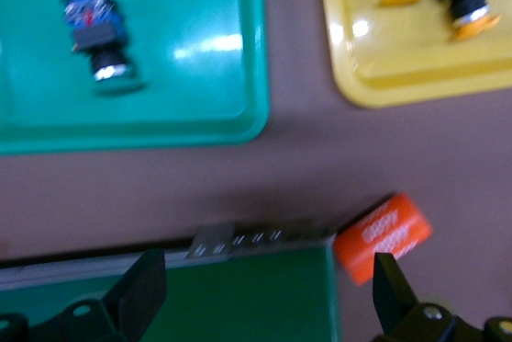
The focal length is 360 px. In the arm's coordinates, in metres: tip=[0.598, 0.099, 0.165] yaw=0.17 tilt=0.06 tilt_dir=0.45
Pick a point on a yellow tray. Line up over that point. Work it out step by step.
Yellow tray: pixel (395, 56)
Spot straight below the gripper: (271, 178)
Error right in the picture ~ 0.115 m
Error up in the picture ~ 0.111 m
Picture right, in the arm's axes = (cos(yaw), sin(yaw)) = (cos(0.17), sin(0.17)) = (0.986, 0.169)
Picture up, in the arm's axes = (-sin(yaw), cos(yaw)) = (-0.169, 0.986)
Move = error right * picture right + error up * picture up = 0.115 * (0.986, 0.169) + 0.111 * (-0.169, 0.986) = (0.095, 0.129) m
Target = tip + move = (0.598, 0.099) + (0.095, 0.129) = (0.693, 0.228) m
Length of the move = sqrt(0.095**2 + 0.129**2) = 0.160 m
Lined up to begin with (within 0.02 m)? 0.160 >= 0.02, so no
